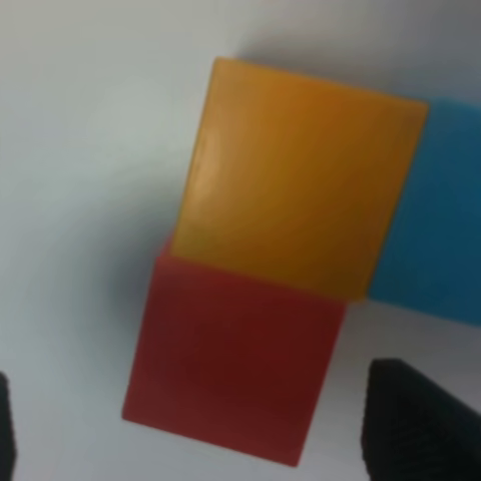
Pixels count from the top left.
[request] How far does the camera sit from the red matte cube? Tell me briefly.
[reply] Maybe 12.8 centimetres.
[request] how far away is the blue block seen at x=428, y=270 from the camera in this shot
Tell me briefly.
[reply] Somewhere near 12.3 centimetres.
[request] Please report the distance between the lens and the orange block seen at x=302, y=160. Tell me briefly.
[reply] 11.6 centimetres, roughly.
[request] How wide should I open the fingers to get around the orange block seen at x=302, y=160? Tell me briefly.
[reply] Close to 3.9 centimetres.
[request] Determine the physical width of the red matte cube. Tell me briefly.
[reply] 3.9 centimetres, roughly.
